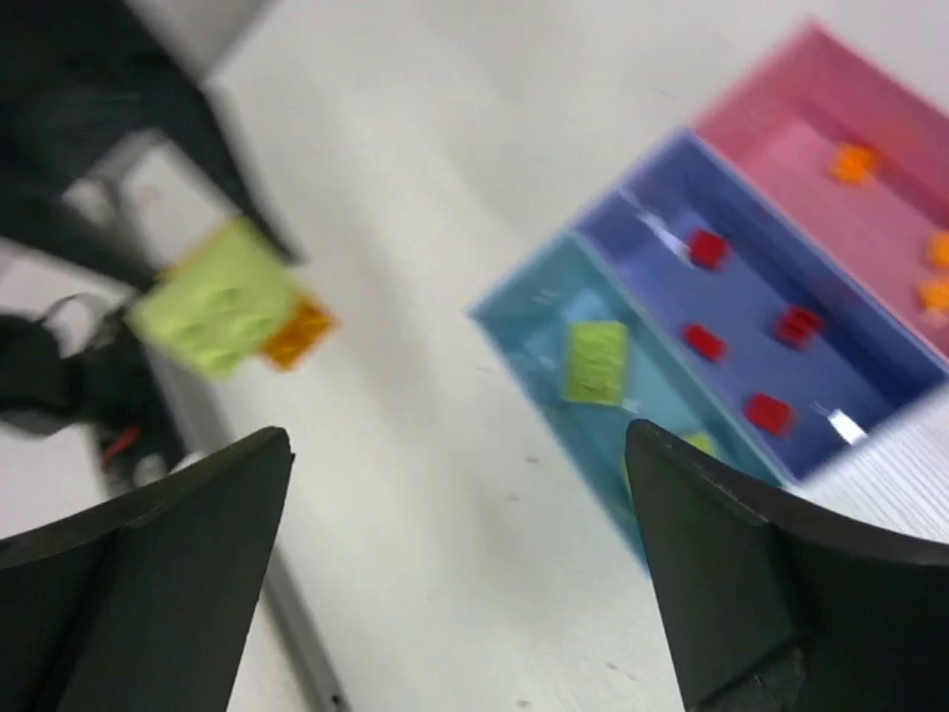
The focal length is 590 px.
> On which side of the square lime-green lego at (226, 300) do the gripper's jaws appear in the photo, left or right?
right
> which direction in depth does the pink bin at (816, 97) travel to get to the square lime-green lego at (226, 300): farther from the camera or closer to it?
closer
> The pink bin at (816, 97) is where the square lime-green lego at (226, 300) has to end up. Which way does it move, left or right?
right
> Toward the square lime-green lego at (226, 300) in the image: is the pink bin at (816, 97) moved up or down?
down
